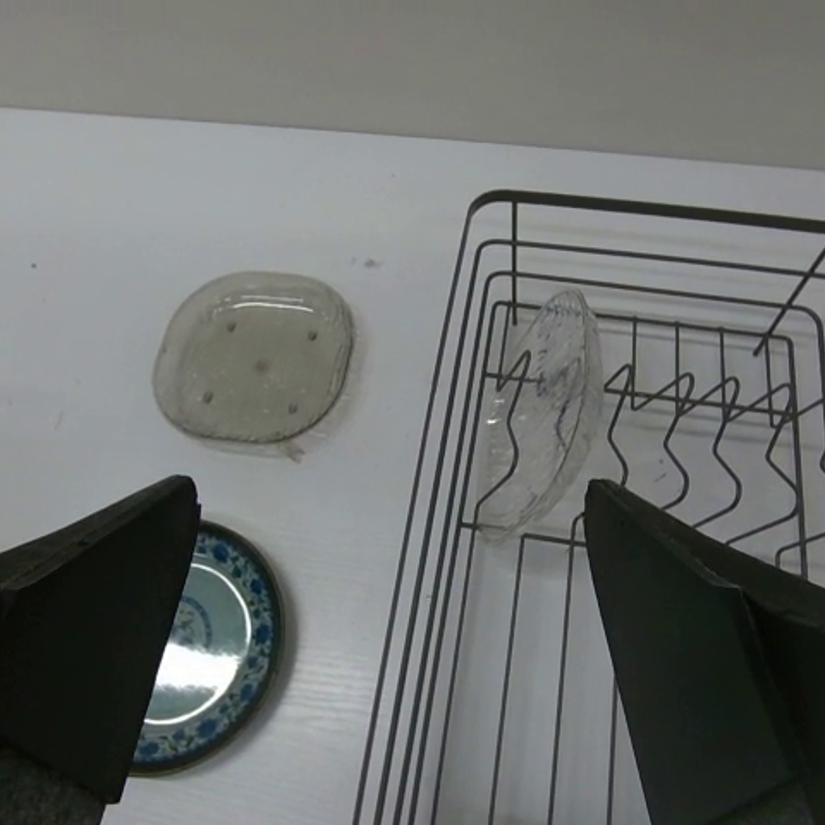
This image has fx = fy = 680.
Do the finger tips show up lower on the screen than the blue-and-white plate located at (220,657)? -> No.
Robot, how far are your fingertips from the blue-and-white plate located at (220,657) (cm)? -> 31.8 cm.
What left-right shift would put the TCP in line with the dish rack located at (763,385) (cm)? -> Right by 25.2 cm.
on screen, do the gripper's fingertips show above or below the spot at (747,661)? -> Above.
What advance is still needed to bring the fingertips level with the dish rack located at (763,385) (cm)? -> 23.8 cm.
